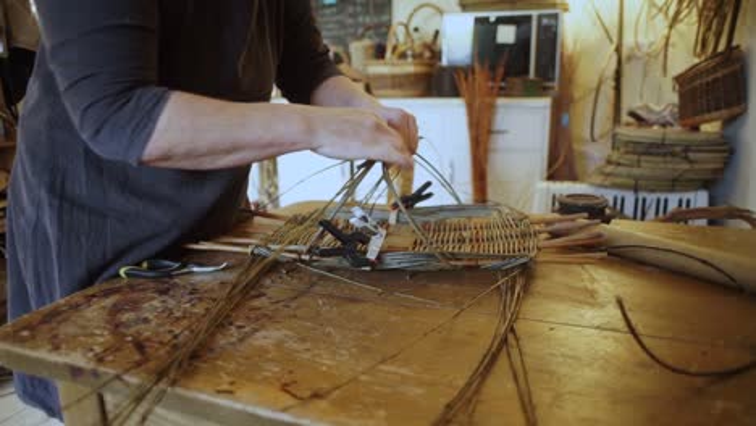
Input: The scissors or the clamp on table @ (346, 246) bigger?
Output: the scissors
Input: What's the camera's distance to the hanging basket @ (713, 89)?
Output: 270 centimeters
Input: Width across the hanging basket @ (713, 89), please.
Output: 32 centimeters
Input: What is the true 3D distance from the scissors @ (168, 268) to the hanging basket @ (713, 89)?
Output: 209 centimeters
